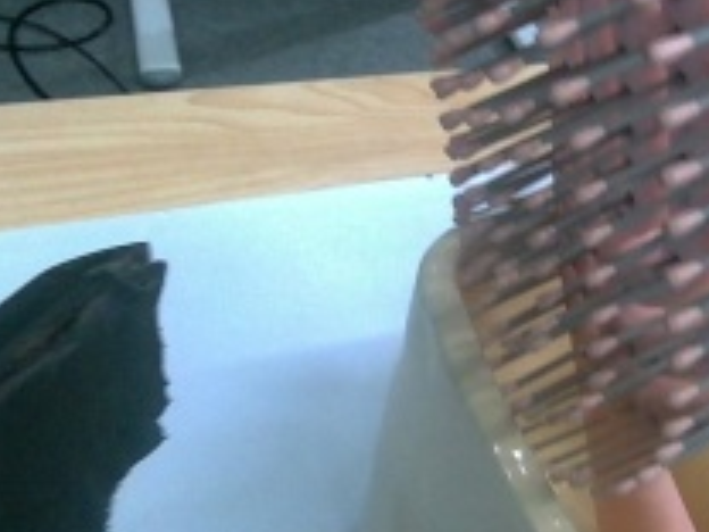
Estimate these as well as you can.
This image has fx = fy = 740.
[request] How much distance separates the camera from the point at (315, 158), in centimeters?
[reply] 32.9 cm
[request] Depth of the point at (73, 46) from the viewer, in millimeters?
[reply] 1391 mm
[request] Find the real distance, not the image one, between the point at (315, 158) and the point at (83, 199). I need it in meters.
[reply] 0.096 m
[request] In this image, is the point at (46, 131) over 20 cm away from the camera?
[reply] Yes
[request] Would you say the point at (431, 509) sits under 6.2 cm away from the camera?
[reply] No
